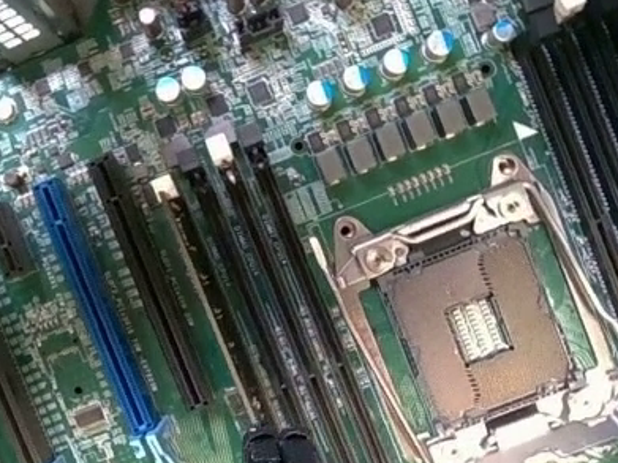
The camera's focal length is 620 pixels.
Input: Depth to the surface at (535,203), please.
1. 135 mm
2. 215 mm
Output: 2. 215 mm
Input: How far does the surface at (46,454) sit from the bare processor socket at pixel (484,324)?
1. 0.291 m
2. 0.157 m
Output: 2. 0.157 m
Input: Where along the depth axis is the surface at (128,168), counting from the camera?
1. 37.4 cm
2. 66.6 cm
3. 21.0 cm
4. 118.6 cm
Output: 3. 21.0 cm
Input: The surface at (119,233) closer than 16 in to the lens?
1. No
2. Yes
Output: 2. Yes
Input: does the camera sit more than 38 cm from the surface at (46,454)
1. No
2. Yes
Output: 1. No
